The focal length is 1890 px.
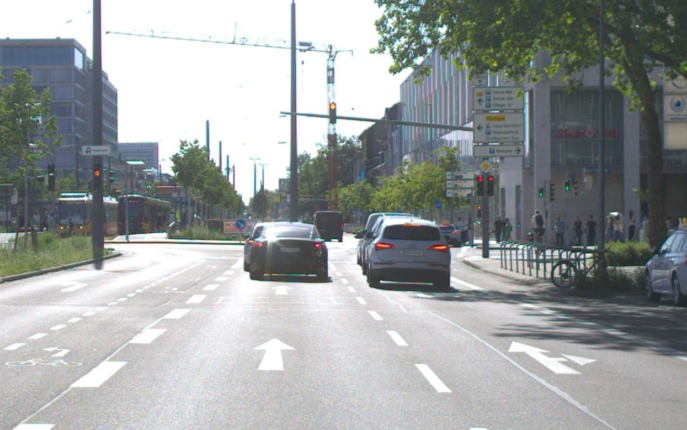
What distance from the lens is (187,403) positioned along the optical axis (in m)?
14.8

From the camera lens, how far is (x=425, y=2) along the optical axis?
5151 cm

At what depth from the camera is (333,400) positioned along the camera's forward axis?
15.2 meters

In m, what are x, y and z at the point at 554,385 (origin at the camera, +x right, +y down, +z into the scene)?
(1.89, 1.51, 16.96)

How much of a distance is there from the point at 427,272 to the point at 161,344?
2269 centimetres

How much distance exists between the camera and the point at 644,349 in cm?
2166

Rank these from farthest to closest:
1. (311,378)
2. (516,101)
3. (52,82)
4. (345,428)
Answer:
(516,101)
(52,82)
(311,378)
(345,428)

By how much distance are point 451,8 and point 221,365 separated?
3293 centimetres

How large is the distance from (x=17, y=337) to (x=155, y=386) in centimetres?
614

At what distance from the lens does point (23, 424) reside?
13.1 metres

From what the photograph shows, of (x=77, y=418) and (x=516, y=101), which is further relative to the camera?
(x=516, y=101)

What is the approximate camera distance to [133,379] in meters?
16.8

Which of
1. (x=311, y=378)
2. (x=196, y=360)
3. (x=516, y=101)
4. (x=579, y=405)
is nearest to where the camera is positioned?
(x=579, y=405)

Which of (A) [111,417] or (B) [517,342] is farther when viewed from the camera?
(B) [517,342]

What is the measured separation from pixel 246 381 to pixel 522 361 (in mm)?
4033

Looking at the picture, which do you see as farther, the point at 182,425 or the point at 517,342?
the point at 517,342

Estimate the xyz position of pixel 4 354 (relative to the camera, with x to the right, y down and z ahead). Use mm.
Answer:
(-3448, 1408, 19134)

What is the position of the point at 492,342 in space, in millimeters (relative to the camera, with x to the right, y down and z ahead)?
(1766, 1500, 22449)

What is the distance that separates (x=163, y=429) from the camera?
12.9 m

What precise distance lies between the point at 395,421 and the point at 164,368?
16.1ft

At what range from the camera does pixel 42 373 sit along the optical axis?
56.2 ft

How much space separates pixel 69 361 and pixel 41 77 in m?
42.0

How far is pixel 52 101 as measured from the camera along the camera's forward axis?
59327 millimetres
